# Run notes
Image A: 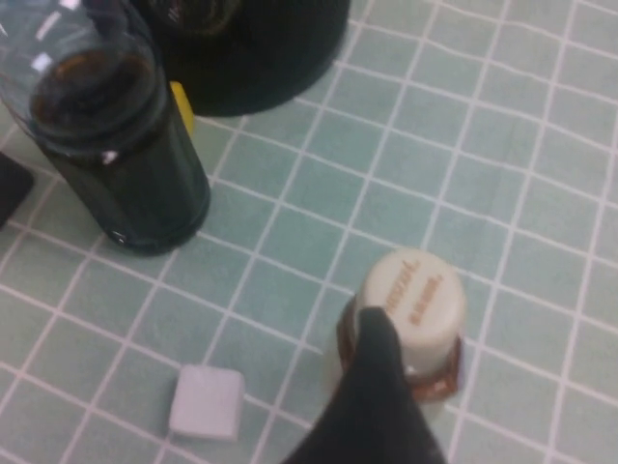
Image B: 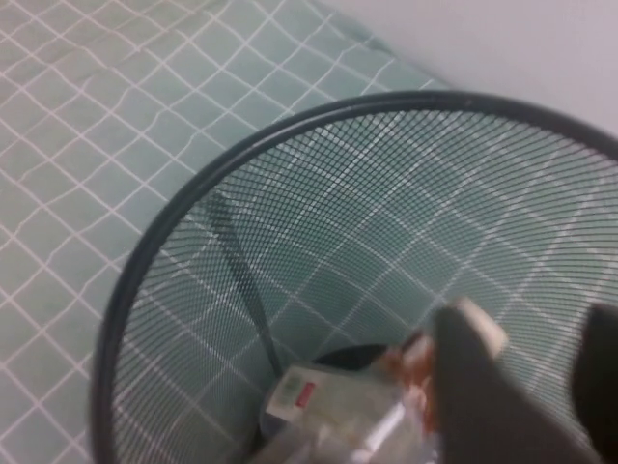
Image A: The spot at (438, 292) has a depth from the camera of 18.0 cm.
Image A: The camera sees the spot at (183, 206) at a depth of 34.2 cm.
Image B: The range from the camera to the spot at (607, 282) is 49.6 cm.
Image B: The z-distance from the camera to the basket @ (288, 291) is 50.2 cm.
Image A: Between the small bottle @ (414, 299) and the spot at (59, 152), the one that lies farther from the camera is the spot at (59, 152).
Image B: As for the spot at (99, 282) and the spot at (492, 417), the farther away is the spot at (99, 282).
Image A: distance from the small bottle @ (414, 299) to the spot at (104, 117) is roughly 15.9 cm
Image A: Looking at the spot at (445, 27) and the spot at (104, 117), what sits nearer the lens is the spot at (104, 117).
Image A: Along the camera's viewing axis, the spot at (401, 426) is 7.4 cm out.
